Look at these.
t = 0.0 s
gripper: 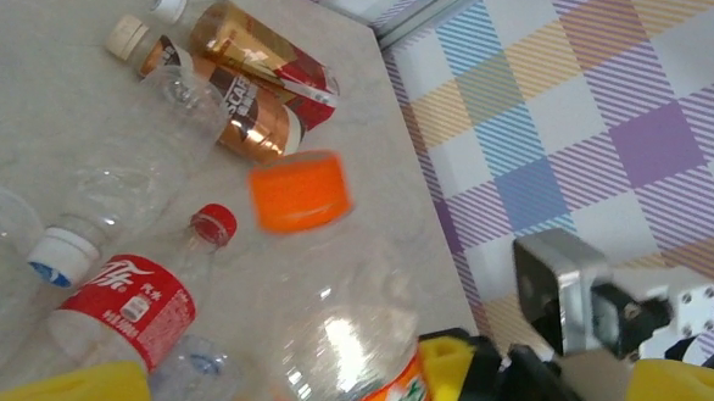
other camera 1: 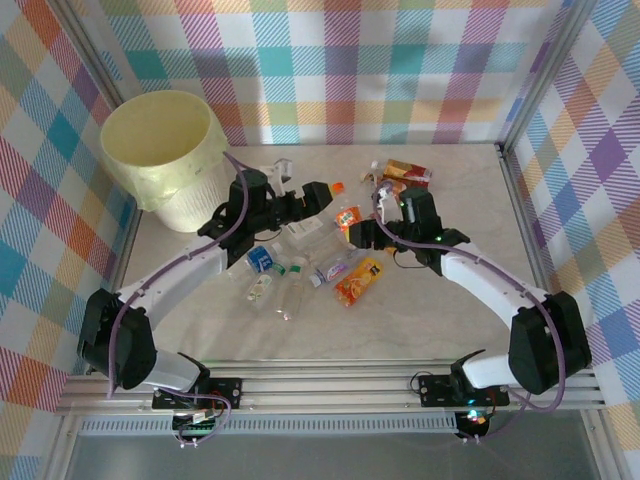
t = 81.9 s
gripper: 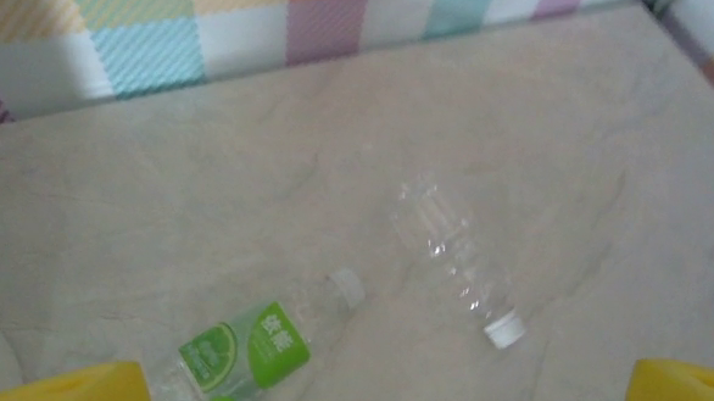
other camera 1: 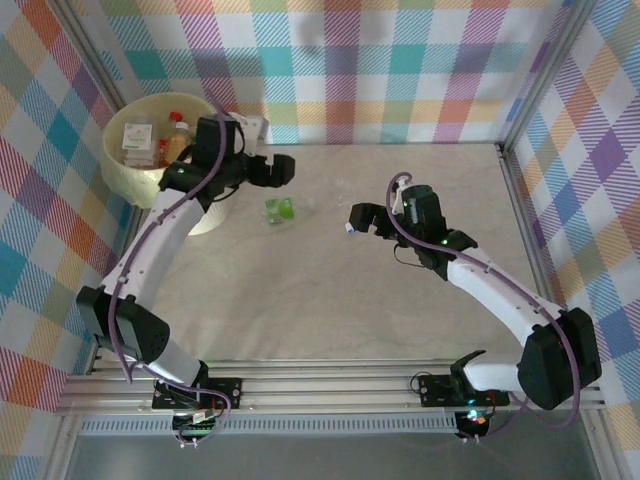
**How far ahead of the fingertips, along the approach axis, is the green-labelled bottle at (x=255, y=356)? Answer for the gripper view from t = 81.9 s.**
7.0 inches

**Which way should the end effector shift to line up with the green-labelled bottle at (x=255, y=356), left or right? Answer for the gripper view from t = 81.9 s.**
left

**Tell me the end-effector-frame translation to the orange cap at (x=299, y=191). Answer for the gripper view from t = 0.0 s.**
1.0 inches left, 0.5 inches up, 2.5 inches forward

